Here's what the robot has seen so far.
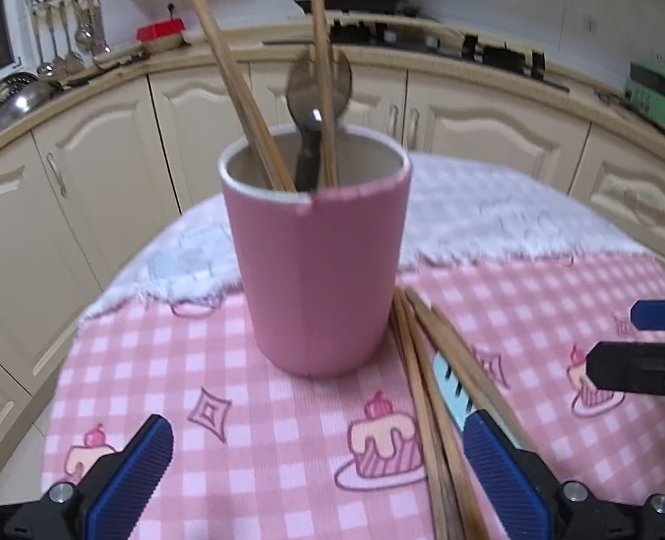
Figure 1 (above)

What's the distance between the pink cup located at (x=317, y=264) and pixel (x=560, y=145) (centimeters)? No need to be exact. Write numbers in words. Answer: Seventy-five centimetres
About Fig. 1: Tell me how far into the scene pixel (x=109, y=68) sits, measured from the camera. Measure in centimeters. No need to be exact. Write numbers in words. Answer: Eighty-one centimetres
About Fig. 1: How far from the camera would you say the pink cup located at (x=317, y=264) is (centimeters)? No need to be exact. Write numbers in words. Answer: Fourteen centimetres
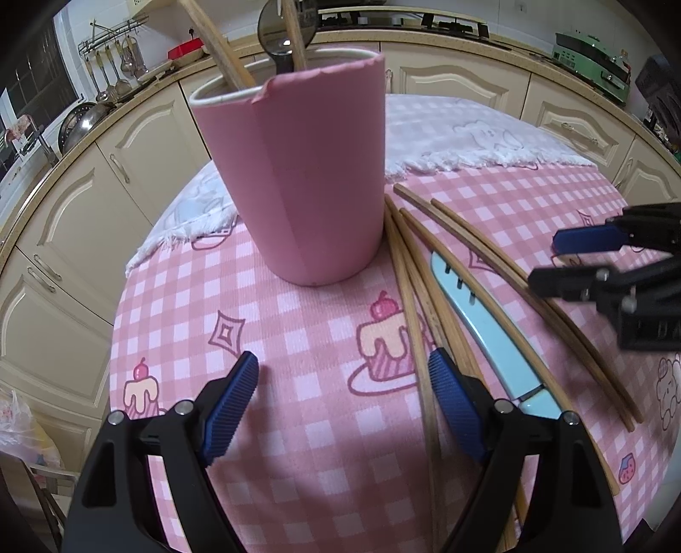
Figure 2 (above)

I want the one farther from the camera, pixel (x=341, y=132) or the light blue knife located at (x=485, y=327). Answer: The light blue knife located at (x=485, y=327)
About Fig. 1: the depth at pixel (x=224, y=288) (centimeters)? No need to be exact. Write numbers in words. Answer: Twenty-four centimetres
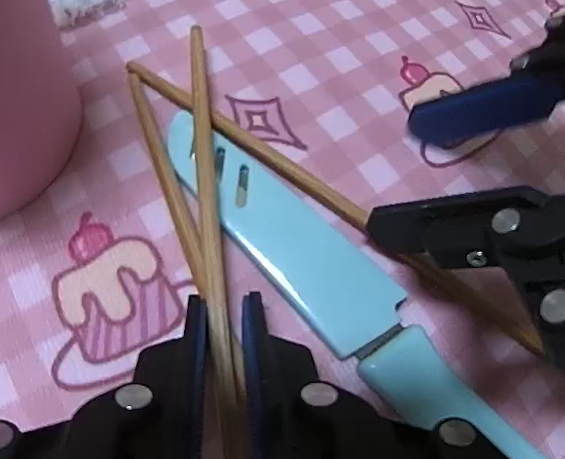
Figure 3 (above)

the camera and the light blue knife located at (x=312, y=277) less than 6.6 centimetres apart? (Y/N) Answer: N
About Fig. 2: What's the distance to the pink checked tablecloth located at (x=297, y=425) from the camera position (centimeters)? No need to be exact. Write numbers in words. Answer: Eleven centimetres
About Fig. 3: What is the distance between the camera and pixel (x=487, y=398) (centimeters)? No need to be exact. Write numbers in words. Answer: Thirteen centimetres
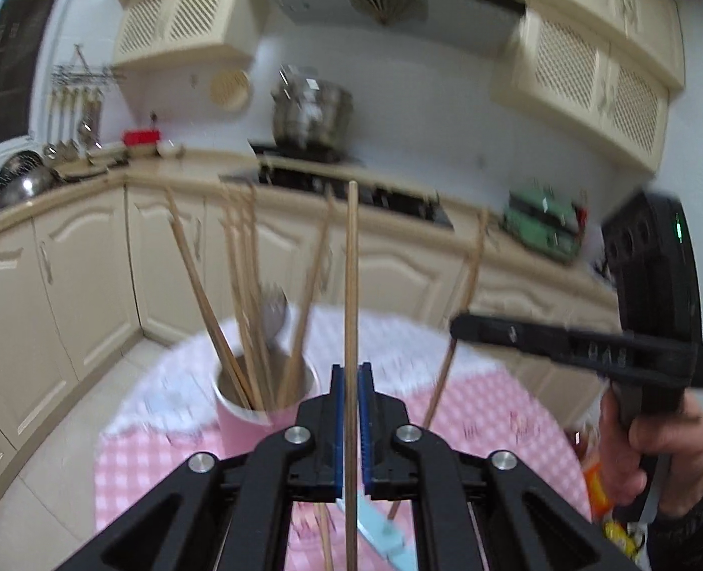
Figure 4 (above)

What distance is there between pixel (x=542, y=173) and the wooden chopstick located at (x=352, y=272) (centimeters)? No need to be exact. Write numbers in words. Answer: One hundred forty-three centimetres
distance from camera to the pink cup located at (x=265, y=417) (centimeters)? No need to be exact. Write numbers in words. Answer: Eighteen centimetres
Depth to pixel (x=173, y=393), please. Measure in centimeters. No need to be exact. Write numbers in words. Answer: Twenty-nine centimetres
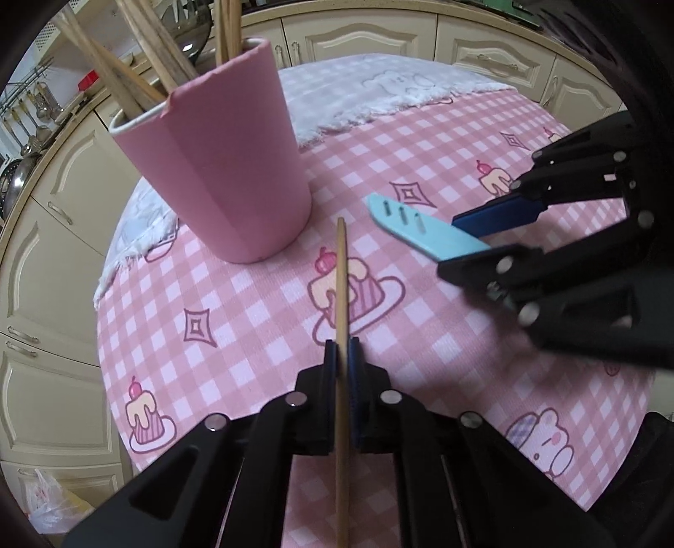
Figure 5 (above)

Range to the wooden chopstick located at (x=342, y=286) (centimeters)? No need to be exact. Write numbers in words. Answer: Fourteen centimetres
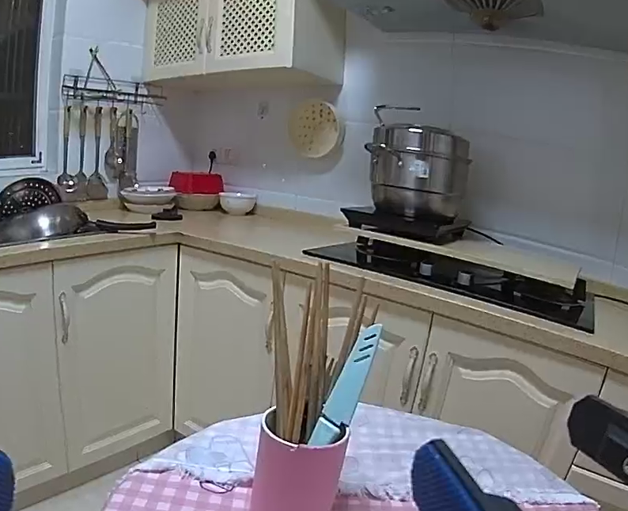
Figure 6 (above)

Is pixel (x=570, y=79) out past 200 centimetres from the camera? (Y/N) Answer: N
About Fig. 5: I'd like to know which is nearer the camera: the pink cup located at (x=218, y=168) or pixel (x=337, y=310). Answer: The pink cup located at (x=218, y=168)
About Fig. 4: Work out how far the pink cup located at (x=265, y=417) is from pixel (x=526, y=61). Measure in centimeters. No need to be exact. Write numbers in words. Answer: One hundred twenty-one centimetres
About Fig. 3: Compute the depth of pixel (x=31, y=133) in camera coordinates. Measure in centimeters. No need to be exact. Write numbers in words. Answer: Twelve centimetres
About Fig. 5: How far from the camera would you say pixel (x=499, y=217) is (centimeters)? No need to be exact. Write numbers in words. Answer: Twelve centimetres
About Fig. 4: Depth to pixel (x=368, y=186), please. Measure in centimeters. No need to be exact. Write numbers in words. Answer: One hundred five centimetres
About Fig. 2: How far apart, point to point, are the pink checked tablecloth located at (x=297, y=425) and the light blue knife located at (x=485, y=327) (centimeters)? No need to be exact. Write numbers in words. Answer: Eleven centimetres
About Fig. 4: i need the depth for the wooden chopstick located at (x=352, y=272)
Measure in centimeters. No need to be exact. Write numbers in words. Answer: Fifteen centimetres
